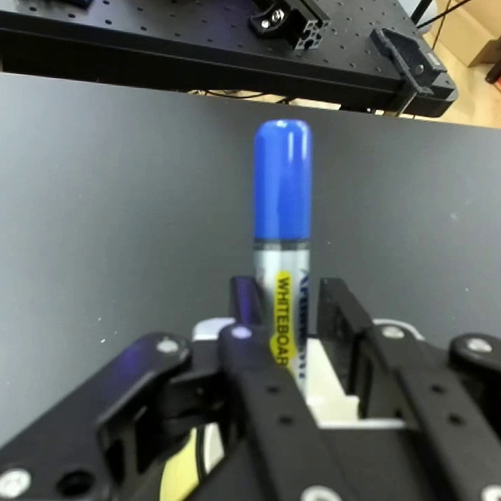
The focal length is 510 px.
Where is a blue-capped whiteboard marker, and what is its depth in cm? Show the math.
Location: (284, 134)
Edges: (254, 255), (309, 256)
Size in the image = √((309 - 254)² + (256 - 255)²) = 55 px
Real size ≈ 1.7 cm
Depth = focal length · real size / size in the image = 510 · 1.7 / 55 = 15.8 cm
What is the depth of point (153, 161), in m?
0.35
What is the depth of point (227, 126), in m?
0.40
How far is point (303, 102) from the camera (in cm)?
52.9
